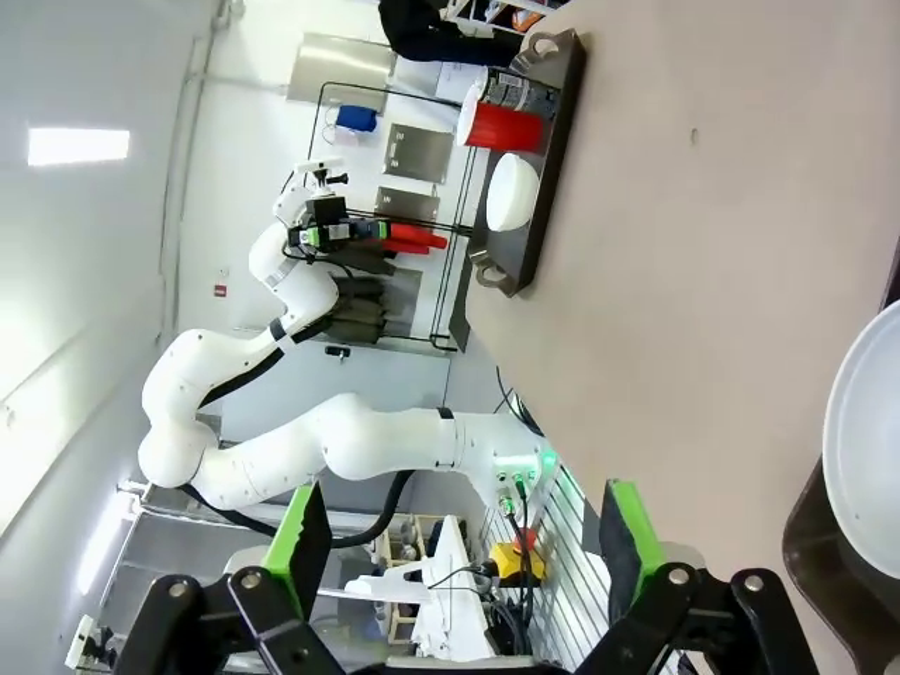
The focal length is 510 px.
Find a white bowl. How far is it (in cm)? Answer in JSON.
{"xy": [513, 182], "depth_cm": 64.3}
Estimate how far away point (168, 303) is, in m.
3.614
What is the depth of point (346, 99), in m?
3.324
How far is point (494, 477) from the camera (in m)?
0.896
